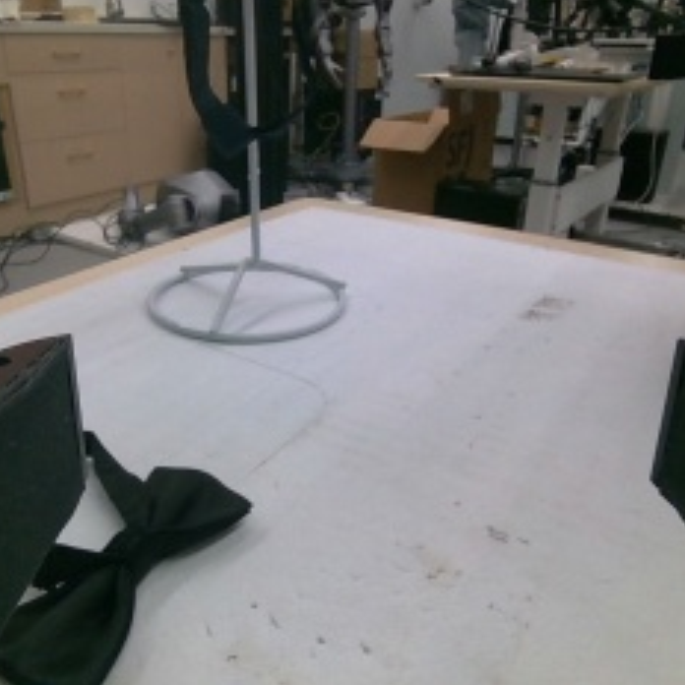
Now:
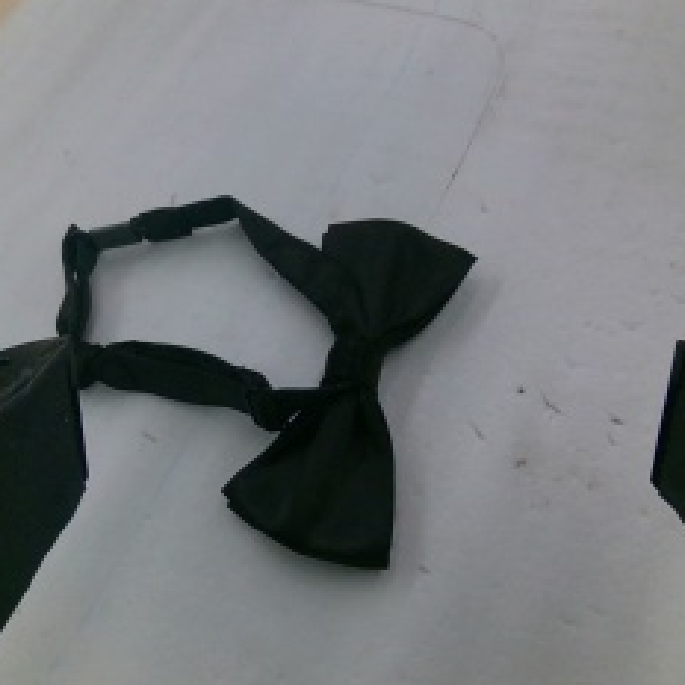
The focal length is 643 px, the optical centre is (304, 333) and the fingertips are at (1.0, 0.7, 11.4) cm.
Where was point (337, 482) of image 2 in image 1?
[71, 633]
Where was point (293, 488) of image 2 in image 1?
[33, 632]
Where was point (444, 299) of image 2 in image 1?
[218, 527]
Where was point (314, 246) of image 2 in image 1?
[140, 479]
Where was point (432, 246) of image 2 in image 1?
[224, 492]
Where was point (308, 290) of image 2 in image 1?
[119, 502]
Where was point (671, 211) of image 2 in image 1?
[406, 510]
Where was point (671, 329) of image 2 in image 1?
[383, 584]
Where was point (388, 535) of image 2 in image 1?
out of view
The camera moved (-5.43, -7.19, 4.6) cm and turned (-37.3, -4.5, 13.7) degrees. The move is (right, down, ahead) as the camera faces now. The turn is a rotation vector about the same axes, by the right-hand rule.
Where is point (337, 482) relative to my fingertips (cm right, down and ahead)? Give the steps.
Same point in image 1: (71, 633)
Lens distortion: small
With the camera's turn undone = (71, 633) rotated by (37.3, 4.5, -13.7) degrees = (167, 231)
Shift in y = 231 - 482 = -251 px
Pixels from centre = 231 - 333 = -102 px
Depth = (focal length * move down - pixels from centre * move ahead) / shift = (643 * (-7.19) - (-102) * 4.6) / (-251) = (-4623.17 - (-469.2)) / (-251) = -4153.97 / (-251) = 16.5 cm
Right of the camera = (x - centre x) * depth / focal length = (337 - 304) * 16.5 / 643 = 0.8 cm
Down from the camera = (y - centre y) * depth / focal length = (482 - 333) * 16.5 / 643 = 3.8 cm
From the fingertips = (right, down, depth) - fingertips = (0.8, 3.8, 16.5) - (1.0, 0.7, 11.4) = (-0.2, 3.1, 5.1) cm
Would closing now pinch that exact spot? no
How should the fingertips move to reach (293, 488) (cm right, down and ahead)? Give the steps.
Same point in image 1: (33, 632)
Lens distortion: small
With the camera's turn undone = (33, 632) rotated by (37.3, 4.5, -13.7) degrees = (135, 237)
Shift in y = 237 - 488 = -251 px
Pixels from centre = 237 - 333 = -96 px
Depth = (focal length * move down - pixels from centre * move ahead) / shift = (643 * (-7.19) - (-96) * 4.6) / (-251) = (-4623.17 - (-441.6)) / (-251) = -4181.57 / (-251) = 16.7 cm
Right of the camera = (x - centre x) * depth / focal length = (293 - 304) * 16.7 / 643 = -0.3 cm
Down from the camera = (y - centre y) * depth / focal length = (488 - 333) * 16.7 / 643 = 4.0 cm
From the fingertips = (right, down, depth) - fingertips = (-0.3, 4.0, 16.7) - (1.0, 0.7, 11.4) = (-1.3, 3.3, 5.3) cm
Would closing now pinch that exact spot? no
